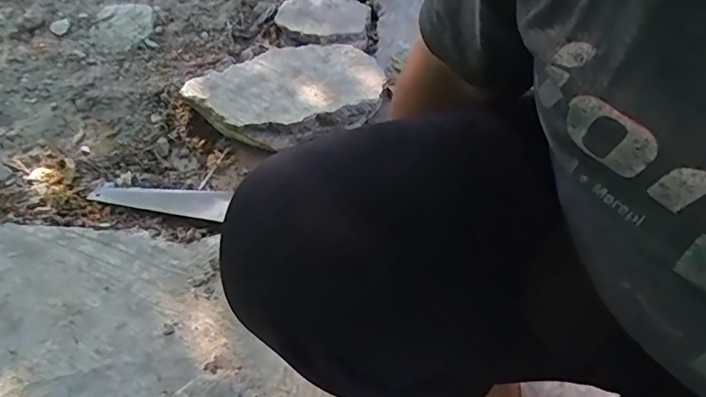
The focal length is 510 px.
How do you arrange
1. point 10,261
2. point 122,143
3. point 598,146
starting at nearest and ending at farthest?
point 598,146
point 10,261
point 122,143

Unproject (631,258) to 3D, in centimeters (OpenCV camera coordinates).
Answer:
(15.0, 3.2, 27.4)

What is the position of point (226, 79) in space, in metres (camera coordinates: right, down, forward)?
(-0.242, -0.228, 0.978)

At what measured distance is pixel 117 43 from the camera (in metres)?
1.14

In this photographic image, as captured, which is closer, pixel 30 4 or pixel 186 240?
pixel 186 240

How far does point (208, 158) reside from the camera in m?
0.93

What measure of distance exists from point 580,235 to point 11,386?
2.326ft

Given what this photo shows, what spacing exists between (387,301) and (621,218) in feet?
0.57

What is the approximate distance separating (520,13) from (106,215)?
752mm

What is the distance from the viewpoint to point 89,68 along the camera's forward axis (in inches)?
42.03

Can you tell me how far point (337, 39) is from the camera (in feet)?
3.61

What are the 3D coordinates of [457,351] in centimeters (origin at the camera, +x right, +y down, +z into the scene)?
(7.7, 11.4, 37.6)

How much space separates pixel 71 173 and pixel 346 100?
0.51 m

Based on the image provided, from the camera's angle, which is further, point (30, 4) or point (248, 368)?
point (30, 4)

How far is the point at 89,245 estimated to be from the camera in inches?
30.70

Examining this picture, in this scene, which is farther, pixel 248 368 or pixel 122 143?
pixel 122 143

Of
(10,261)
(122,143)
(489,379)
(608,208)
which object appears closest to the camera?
(608,208)

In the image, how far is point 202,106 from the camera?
3.041 ft

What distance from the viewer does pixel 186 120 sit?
97.2 cm

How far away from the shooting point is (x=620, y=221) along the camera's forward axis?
0.27m

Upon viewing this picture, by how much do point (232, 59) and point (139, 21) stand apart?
11.62 inches

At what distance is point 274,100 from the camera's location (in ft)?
3.05

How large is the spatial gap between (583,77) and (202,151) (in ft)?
2.62
